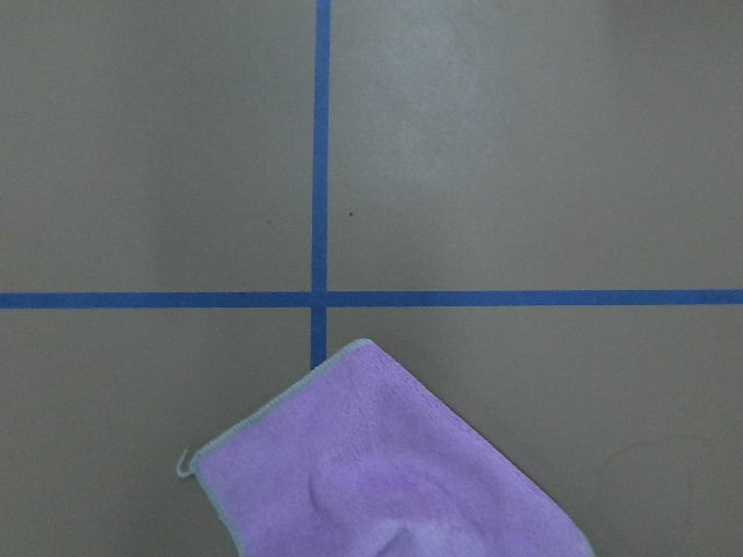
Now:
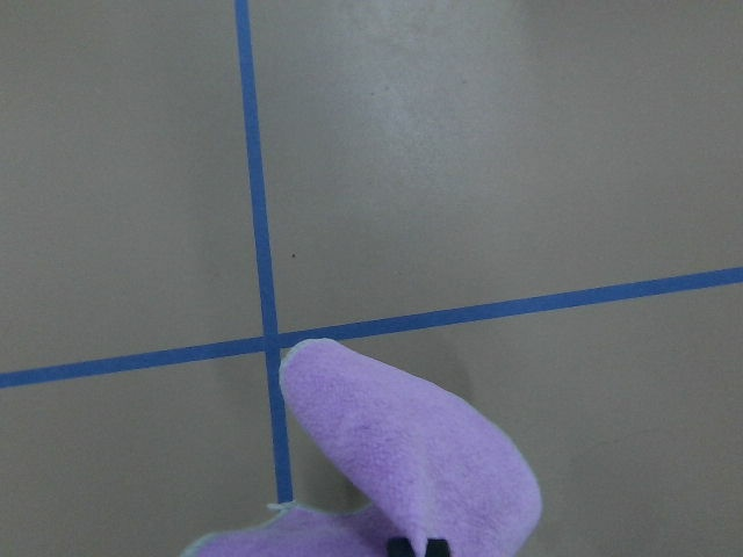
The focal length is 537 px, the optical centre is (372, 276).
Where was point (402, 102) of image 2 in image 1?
[477, 76]
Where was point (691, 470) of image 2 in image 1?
[719, 475]
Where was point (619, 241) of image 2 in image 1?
[674, 245]
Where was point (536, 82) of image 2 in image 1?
[611, 79]
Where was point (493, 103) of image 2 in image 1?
[568, 92]
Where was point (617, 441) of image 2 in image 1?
[652, 439]
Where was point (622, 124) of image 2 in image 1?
[689, 132]
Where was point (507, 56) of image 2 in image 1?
[586, 48]
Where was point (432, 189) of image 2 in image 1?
[498, 167]
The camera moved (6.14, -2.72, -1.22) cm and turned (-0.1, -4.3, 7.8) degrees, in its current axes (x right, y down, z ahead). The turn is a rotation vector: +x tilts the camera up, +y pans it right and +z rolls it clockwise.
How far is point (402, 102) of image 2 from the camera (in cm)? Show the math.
Same point in image 1: (477, 76)
Lens distortion: small
Corrected for the turn = (477, 76) rotated by (0.1, 4.3, -7.8) degrees = (491, 56)
Parallax in x = 491 − 402 = 89 px
Pixels from centre = 491 − 372 = 119 px
Depth = (focal length × move right − pixels from centre × move ahead) ÷ parallax = (537 × 6.14 − 119 × (-1.22)) ÷ 89 = (3297.18 − (-145.18)) ÷ 89 = 3442.36 ÷ 89 = 38.7 cm
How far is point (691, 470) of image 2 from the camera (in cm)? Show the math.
Same point in image 1: (719, 475)
Lens distortion: small
Corrected for the turn = (719, 475) rotated by (0.1, 4.3, -7.8) degrees = (805, 431)
Parallax in x = 805 − 691 = 114 px
Pixels from centre = 805 − 372 = 433 px
Depth = (focal length × move right − pixels from centre × move ahead) ÷ parallax = (537 × 6.14 − 433 × (-1.22)) ÷ 114 = (3297.18 − (-528.26)) ÷ 114 = 3825.44 ÷ 114 = 33.6 cm
